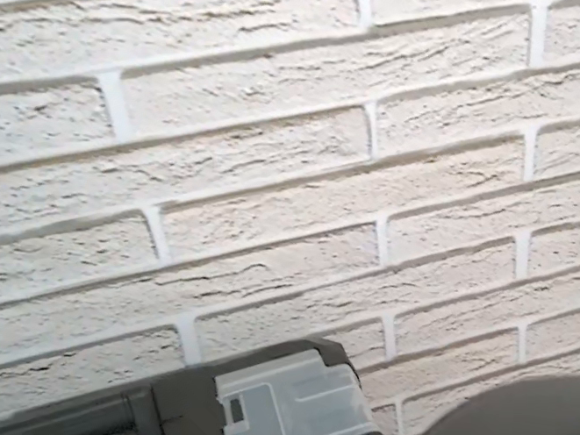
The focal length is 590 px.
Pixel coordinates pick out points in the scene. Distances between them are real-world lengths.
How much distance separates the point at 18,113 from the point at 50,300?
134mm

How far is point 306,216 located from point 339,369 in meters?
0.117

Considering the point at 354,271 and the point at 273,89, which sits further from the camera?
the point at 354,271

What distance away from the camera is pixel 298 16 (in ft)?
1.374

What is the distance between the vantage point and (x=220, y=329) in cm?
50.6

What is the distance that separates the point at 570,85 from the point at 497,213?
11.7 cm

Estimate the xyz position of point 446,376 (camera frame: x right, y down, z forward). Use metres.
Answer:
(0.157, 0.149, 0.565)

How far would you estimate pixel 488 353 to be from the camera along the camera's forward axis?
0.564m

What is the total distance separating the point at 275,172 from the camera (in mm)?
461

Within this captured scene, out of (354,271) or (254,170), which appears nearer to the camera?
(254,170)

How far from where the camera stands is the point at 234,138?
1.464 ft

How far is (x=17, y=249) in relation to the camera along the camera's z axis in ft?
1.501

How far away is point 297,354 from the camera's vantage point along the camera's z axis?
464 mm

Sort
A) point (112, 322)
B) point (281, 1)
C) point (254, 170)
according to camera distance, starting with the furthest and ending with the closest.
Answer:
1. point (112, 322)
2. point (254, 170)
3. point (281, 1)

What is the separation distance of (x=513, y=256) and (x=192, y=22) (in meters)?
0.331

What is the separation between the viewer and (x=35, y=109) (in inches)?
16.58

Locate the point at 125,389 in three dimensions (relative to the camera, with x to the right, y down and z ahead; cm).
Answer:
(-10.1, 10.4, 39.1)

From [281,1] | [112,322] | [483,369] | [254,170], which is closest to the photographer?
[281,1]

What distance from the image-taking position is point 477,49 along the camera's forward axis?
0.445 meters

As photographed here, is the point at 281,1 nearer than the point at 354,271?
Yes

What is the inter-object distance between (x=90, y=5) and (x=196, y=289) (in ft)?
0.677

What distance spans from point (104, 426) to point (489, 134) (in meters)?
0.347

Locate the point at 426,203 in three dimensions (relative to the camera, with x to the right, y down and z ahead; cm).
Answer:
(11.8, -1.0, 49.0)
